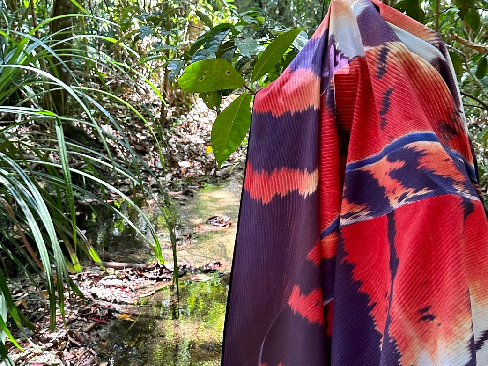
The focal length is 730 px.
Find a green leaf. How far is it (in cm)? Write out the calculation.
Location: (231, 127)
Endpoints: (216, 160), (247, 91)
Apparent size = √((247 - 216)² + (160 - 91)²) = 76 px
Actual size ≈ 14.6 cm
Distance from the camera = focal length · actual size / apparent size = 730 · 14.6 / 76 = 140.2 cm
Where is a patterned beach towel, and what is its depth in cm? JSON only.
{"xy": [361, 269], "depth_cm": 112.7}
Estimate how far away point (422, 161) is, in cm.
106.9
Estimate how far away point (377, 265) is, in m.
1.112
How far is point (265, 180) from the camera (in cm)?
124.7
